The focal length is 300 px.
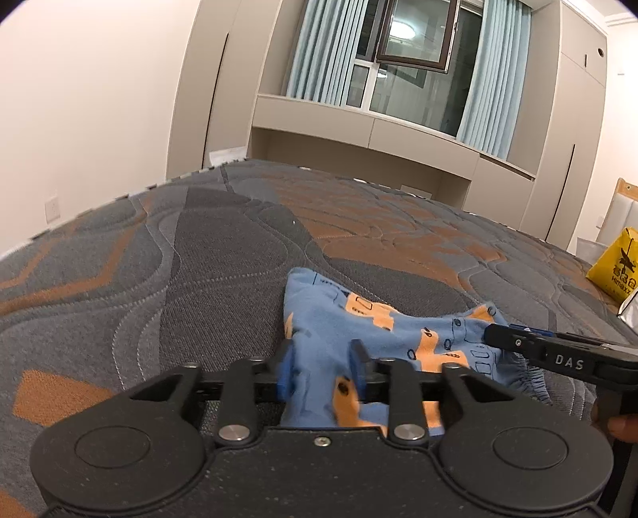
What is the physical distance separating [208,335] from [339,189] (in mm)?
783

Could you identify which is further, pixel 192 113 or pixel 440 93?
pixel 440 93

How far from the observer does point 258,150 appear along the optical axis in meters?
1.82

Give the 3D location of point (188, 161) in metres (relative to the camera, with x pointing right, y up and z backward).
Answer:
(-0.885, 0.728, -1.677)

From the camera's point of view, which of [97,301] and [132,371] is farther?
[97,301]

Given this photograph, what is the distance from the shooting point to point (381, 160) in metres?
1.96

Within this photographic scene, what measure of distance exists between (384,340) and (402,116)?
8.149ft

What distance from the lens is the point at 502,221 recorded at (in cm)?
171.3

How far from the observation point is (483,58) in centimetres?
160.8

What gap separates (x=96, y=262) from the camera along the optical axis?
26.4cm

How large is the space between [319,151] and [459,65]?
65.61 inches

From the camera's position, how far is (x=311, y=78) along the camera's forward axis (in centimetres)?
179.8

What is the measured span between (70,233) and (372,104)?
2.37m

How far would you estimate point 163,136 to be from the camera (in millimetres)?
1521

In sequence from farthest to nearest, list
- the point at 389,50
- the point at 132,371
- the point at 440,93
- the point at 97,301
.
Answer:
the point at 440,93
the point at 389,50
the point at 97,301
the point at 132,371

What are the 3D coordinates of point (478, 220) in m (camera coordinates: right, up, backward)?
(0.654, 0.235, -1.144)

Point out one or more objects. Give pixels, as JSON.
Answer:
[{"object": "yellow bag", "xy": [616, 271]}]

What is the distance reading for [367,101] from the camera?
6.732ft
